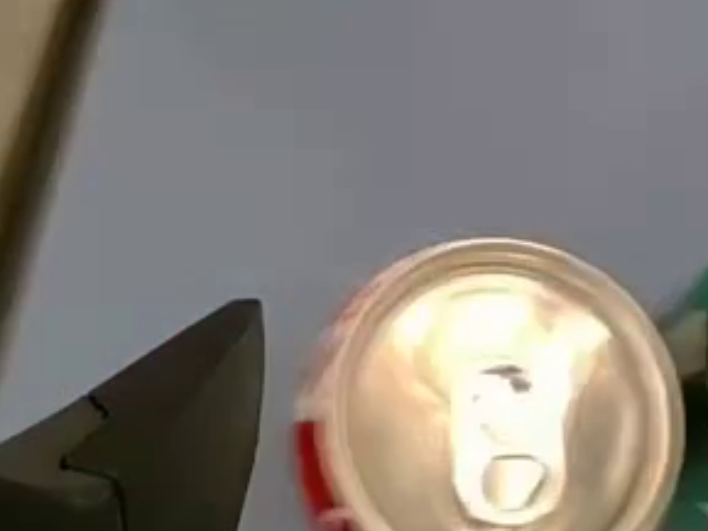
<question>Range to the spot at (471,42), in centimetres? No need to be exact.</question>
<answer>About 28 centimetres.</answer>
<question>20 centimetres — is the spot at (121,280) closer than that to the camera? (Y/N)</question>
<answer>N.</answer>
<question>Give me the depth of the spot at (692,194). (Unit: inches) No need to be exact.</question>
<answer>About 10 inches.</answer>
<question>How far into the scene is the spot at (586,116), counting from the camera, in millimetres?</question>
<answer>About 272 millimetres.</answer>
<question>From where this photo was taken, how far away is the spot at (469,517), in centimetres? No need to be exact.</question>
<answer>About 11 centimetres.</answer>
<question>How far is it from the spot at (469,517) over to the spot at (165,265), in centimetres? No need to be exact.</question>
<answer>About 16 centimetres.</answer>
